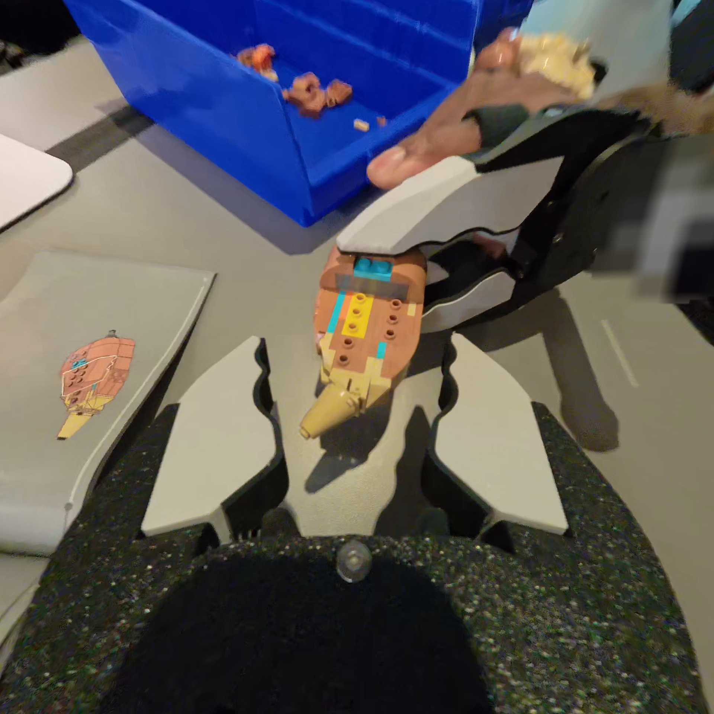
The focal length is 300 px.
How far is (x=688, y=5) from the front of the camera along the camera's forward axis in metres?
1.568

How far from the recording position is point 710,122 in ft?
0.558

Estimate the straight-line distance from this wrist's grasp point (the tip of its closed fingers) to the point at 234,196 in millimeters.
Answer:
210

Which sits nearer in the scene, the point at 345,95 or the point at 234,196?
the point at 234,196

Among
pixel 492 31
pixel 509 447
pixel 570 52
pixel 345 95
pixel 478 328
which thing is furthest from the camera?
pixel 492 31

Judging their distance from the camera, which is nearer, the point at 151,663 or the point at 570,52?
the point at 151,663

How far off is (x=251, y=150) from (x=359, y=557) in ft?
0.853

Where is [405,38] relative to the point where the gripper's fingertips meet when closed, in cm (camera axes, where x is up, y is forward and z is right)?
(28.4, 13.2, 4.5)

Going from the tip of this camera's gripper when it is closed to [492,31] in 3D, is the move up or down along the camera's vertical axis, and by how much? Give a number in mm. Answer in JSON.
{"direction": "up", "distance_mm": 454}

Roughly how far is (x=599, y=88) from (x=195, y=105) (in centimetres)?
53.7

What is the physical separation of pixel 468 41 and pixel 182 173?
0.272 m

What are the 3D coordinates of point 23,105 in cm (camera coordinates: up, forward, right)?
(25.6, 30.4, -33.9)

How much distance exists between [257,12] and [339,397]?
49.6 cm

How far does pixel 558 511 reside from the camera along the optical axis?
6.1 centimetres

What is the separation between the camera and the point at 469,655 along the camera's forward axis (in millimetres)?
40

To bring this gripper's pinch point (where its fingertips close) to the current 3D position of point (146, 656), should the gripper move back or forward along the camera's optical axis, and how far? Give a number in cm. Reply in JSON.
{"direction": "back", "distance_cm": 10.4}

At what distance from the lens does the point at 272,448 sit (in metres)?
0.074

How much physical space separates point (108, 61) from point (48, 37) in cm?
190.4

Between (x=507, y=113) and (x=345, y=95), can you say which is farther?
(x=345, y=95)

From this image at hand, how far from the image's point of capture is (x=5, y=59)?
1.310 meters

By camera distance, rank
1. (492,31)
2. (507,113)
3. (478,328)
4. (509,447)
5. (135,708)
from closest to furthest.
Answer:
1. (135,708)
2. (509,447)
3. (507,113)
4. (478,328)
5. (492,31)

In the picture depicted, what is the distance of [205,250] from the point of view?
23.6 centimetres

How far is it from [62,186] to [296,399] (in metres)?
0.276

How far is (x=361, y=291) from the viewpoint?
130 mm

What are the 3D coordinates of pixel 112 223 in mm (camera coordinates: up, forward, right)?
(107, 241, -197)

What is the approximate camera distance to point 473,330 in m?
0.220

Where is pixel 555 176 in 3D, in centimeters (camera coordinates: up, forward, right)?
(7.2, 12.0, 7.9)
